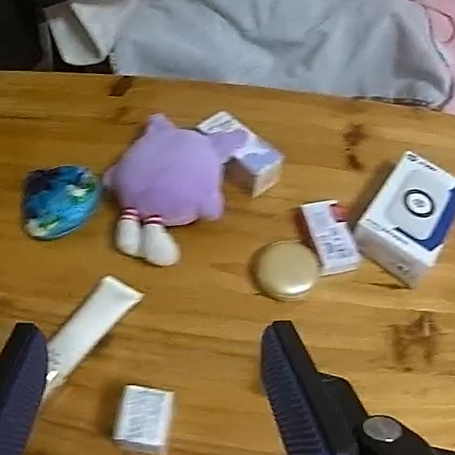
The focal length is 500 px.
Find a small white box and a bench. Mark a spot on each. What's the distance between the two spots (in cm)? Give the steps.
Small white box: pixel (144, 419), depth ≈ 30.7 cm
Bench: pixel (432, 402), depth ≈ 32.5 cm
Difference across the image ≈ 22.4 cm
Depth difference = 32.5 − 30.7 = 1.8 cm
Distance = √(difference across the image² + depth difference²) = √(22.4² + 1.8²) = 22.5 cm
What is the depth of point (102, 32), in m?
0.70
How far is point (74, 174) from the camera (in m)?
0.45
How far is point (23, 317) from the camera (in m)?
0.40
